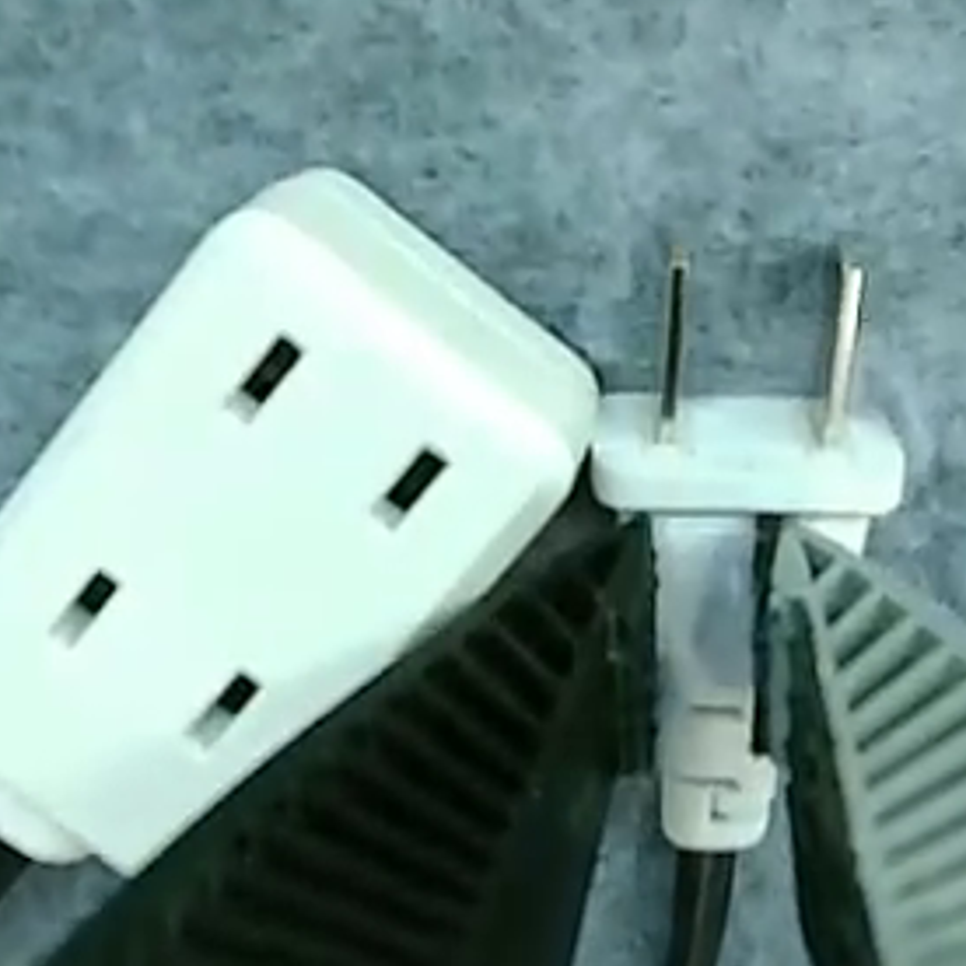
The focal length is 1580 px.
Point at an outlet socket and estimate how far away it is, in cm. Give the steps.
Location: (243, 509)
Edge pixels: (9, 842), (463, 269)
Span in pixels = sqrt((463 - 9)^2 + (842 - 269)^2) = 731 px
Real span ≈ 5.4 cm
Depth = focal length * real span / span in pixels = 1580 * 5.4 / 731 = 11.7 cm
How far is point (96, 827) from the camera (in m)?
0.113
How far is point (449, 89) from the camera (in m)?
0.114
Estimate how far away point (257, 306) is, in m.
0.103
